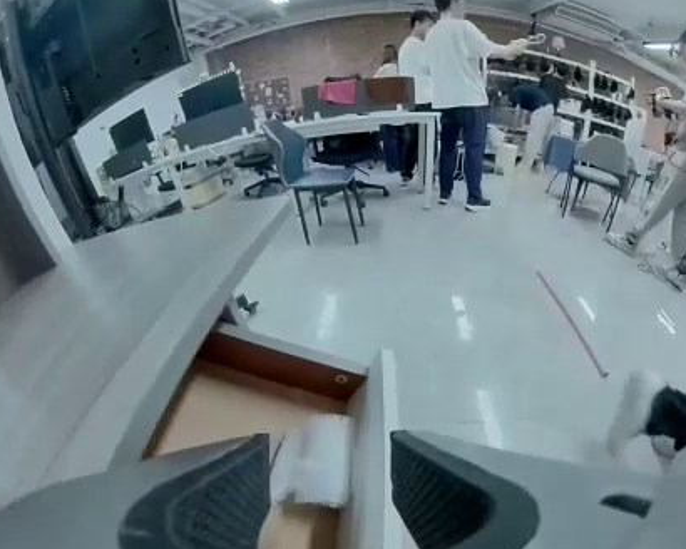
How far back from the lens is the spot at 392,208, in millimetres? ~2281mm.
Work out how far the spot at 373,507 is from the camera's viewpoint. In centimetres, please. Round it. ~11cm.
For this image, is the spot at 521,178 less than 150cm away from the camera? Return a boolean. False
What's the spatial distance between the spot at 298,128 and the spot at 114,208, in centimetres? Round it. ~156cm.
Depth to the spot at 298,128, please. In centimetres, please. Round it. ~190cm.
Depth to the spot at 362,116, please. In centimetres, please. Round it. ~179cm.
